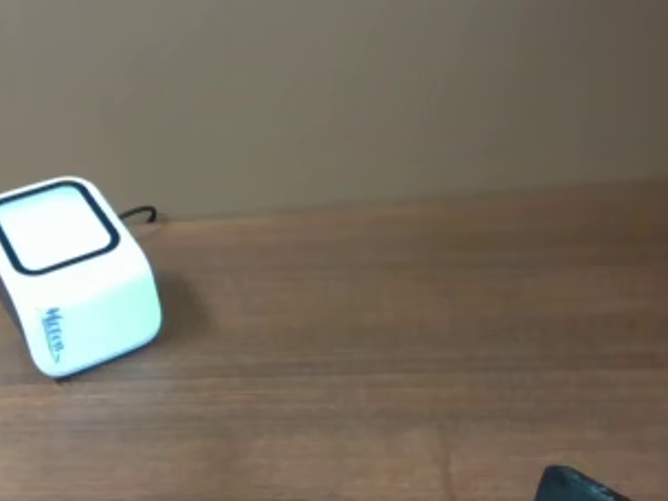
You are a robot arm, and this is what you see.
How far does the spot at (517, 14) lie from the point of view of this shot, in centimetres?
58.2
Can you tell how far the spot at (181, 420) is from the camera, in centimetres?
39.0
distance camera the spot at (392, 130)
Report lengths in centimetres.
61.5
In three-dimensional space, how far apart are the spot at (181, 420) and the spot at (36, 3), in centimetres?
35.6
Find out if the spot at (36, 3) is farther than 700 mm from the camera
no
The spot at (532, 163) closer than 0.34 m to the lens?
no
